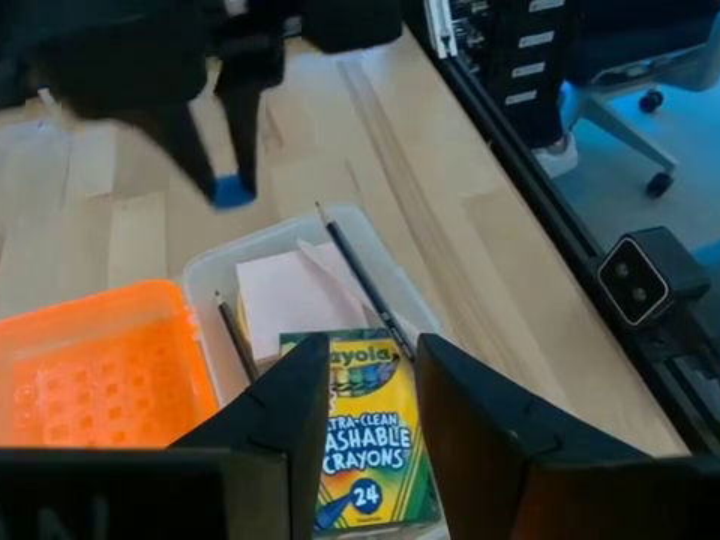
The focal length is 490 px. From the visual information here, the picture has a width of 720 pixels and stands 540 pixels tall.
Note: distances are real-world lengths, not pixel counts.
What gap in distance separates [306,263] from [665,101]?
1585 mm

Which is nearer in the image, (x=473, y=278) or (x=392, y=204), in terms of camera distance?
(x=473, y=278)

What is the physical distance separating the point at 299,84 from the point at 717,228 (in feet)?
3.86

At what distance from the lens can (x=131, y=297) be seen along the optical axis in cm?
31.9

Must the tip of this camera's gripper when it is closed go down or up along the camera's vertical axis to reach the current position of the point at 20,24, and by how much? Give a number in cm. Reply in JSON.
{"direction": "up", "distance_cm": 9.0}

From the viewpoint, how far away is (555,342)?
318 mm

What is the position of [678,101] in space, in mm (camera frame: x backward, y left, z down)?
(-1501, -947, -503)

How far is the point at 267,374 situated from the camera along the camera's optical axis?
0.08 m

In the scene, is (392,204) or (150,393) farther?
(392,204)

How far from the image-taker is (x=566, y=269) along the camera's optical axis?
350mm

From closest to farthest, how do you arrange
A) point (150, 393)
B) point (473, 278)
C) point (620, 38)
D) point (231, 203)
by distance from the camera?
point (231, 203)
point (150, 393)
point (473, 278)
point (620, 38)

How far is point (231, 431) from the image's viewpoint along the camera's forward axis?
0.06m

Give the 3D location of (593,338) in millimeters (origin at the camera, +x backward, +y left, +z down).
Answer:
(-319, -149, 44)

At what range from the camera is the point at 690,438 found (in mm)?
282

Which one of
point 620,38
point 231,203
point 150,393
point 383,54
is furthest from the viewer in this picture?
point 620,38

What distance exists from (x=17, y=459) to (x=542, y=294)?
1.115 ft

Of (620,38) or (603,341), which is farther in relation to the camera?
(620,38)

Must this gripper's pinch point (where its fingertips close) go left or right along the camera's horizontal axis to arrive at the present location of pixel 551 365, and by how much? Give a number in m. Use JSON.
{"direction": "right", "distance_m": 0.116}

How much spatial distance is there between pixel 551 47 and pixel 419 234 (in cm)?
43.0

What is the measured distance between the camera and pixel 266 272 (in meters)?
0.33

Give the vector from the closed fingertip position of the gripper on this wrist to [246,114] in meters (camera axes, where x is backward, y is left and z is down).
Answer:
(-0.109, 0.055, -0.091)

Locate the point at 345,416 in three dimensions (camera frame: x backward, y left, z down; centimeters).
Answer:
(-25.4, 0.8, 7.7)

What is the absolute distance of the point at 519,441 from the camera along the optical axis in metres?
0.06

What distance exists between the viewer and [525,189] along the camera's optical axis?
1.307 feet

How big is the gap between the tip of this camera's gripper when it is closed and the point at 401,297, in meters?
0.20

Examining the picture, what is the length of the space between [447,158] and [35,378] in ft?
1.17

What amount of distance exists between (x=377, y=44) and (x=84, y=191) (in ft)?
1.14
